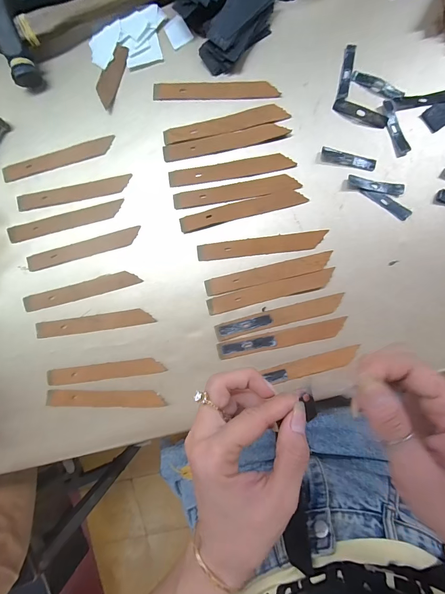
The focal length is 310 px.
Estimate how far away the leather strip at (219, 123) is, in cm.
30.6
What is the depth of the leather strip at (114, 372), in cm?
32.0
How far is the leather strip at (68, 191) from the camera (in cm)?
32.3
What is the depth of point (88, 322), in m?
0.317
